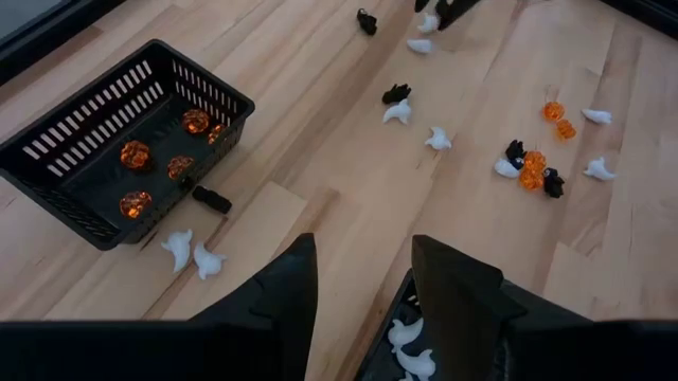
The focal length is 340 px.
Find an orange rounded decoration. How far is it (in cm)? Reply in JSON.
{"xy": [135, 200], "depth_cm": 28.3}
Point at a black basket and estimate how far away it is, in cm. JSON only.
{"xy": [59, 158], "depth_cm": 27.3}
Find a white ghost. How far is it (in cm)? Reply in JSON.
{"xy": [208, 260], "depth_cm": 27.5}
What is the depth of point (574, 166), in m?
0.389
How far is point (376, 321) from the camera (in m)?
0.286
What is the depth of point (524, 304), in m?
0.063
